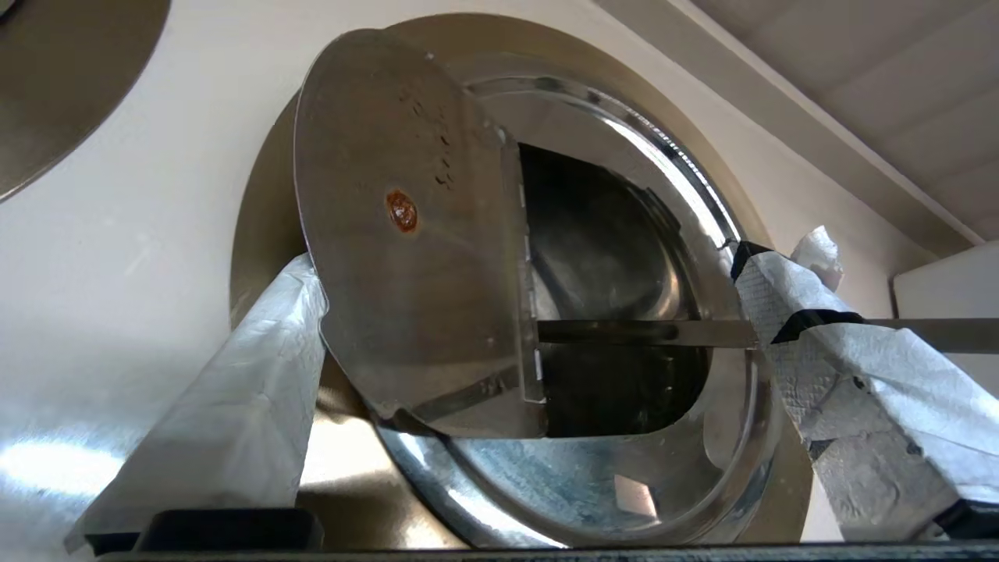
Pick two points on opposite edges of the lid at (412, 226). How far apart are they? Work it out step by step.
Real size ≈ 12.6 cm
Edge pixels: (393, 38), (433, 429)
Size in the image = √((433 − 393)² + (429 − 38)²) = 393 px
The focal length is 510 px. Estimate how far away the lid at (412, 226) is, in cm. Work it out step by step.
Depth = focal length × real size ÷ size in the image = 510 × 12.6 ÷ 393 = 16.4 cm
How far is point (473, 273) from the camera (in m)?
0.165
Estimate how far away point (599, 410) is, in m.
0.202
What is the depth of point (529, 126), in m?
0.225
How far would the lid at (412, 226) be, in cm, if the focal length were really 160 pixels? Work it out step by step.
Depth = focal length × real size ÷ size in the image = 160 × 12.6 ÷ 393 = 5.1 cm
